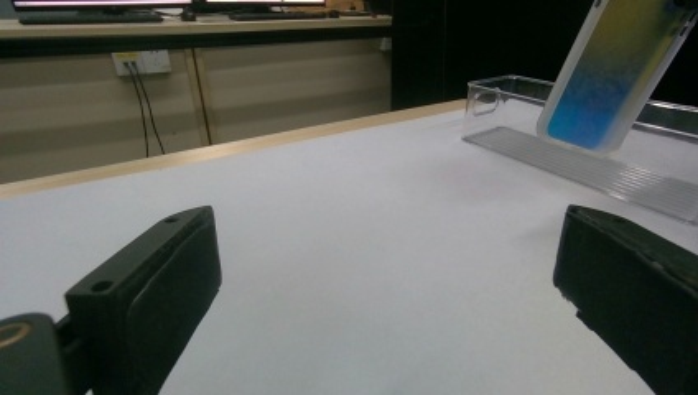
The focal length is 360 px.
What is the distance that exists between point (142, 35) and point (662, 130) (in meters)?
1.240

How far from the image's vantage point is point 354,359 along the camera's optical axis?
0.621 ft

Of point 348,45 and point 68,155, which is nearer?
point 68,155

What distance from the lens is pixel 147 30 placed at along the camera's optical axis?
1067mm

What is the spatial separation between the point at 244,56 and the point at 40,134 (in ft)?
2.413

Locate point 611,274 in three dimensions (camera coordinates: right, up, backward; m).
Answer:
(0.055, -0.016, -0.075)

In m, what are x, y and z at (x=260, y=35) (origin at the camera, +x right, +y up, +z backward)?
(-0.279, 0.512, -1.122)

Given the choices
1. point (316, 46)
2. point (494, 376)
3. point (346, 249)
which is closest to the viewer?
point (494, 376)

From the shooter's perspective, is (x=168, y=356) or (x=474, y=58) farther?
(x=474, y=58)

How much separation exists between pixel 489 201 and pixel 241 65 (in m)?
1.353

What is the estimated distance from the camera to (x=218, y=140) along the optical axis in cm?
150.8

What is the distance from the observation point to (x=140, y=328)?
6.1 cm

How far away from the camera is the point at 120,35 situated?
1048 mm

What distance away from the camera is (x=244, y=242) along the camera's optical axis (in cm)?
27.5

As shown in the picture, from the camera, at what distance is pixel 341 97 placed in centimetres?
180.1

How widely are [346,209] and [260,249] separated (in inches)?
3.38

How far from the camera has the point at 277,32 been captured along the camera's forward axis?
3.713ft

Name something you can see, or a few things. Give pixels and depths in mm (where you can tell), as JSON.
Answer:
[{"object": "clear tray", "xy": [593, 157]}, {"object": "case", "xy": [604, 74], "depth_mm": 260}]
